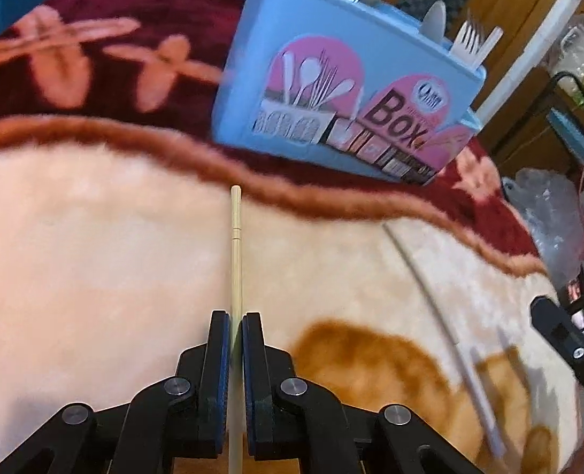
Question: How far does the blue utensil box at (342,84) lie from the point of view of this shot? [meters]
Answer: roughly 0.162 m

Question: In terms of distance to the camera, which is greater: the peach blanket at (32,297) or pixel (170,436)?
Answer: the peach blanket at (32,297)

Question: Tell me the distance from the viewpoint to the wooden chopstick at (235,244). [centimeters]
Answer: roughly 14.7 cm

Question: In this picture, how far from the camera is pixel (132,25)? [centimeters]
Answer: roughly 22.5 cm

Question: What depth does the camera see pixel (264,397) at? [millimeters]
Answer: roughly 77 mm

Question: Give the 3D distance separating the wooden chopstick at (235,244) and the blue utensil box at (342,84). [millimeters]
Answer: roughly 101 mm

